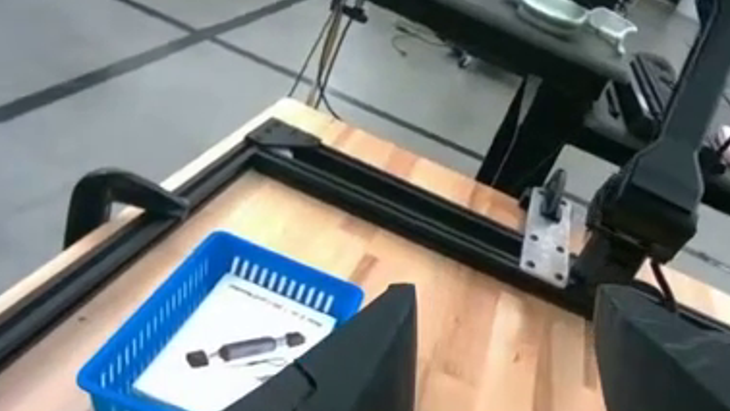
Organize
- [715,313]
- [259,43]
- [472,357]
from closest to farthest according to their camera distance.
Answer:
[472,357] → [715,313] → [259,43]

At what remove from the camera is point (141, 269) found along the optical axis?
488mm

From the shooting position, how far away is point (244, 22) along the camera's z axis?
3450 millimetres

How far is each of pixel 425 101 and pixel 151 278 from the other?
297.3cm

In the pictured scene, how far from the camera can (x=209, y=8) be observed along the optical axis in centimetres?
343.9

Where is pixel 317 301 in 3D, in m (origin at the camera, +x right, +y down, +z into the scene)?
(-0.032, 0.069, 0.458)

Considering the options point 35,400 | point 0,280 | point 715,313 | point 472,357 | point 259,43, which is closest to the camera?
point 35,400

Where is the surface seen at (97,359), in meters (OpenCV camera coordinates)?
(-0.139, 0.081, 0.351)

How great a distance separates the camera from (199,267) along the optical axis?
440mm

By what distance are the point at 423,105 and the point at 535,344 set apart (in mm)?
2820

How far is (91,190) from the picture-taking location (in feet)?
1.691

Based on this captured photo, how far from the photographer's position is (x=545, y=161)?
3.323ft

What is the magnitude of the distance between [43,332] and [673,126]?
52.4 centimetres

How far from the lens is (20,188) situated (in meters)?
1.895

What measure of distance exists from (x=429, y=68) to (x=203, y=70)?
1458mm

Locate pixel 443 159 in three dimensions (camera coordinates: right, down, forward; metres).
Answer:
(0.362, -0.211, 2.824)

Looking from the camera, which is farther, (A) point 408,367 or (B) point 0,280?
(B) point 0,280

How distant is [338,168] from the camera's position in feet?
2.236

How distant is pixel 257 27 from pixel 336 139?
113.89 inches

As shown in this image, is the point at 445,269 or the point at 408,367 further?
the point at 445,269

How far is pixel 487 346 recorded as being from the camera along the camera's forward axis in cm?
53.0

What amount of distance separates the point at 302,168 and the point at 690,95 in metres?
0.386

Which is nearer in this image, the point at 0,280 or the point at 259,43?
the point at 0,280
